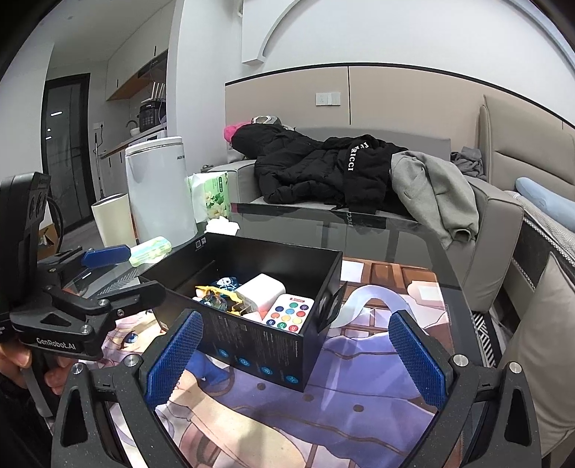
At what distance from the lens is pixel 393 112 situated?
1.18 m

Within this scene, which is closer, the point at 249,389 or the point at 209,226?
the point at 249,389

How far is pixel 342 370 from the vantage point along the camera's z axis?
0.17 m

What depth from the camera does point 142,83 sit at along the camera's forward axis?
1.75m

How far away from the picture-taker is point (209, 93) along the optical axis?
58.05 inches

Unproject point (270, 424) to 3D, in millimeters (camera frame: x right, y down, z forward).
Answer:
(-14, 141, 125)

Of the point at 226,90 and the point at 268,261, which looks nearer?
the point at 268,261

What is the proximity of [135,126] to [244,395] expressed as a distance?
3166 millimetres

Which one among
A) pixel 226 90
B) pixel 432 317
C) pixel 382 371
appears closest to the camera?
pixel 382 371

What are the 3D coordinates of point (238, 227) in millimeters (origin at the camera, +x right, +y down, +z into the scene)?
(-107, -14, 483)

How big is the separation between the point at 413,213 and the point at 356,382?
720 mm

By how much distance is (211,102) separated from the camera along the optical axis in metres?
1.52

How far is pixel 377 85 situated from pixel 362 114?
0.23 m

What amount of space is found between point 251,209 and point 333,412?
1.880ft

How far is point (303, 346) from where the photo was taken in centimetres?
12.8

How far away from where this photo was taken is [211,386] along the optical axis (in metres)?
0.16

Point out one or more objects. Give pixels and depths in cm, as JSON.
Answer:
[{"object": "remote", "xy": [288, 314], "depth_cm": 20.7}]

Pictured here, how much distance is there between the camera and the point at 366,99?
1.23 metres
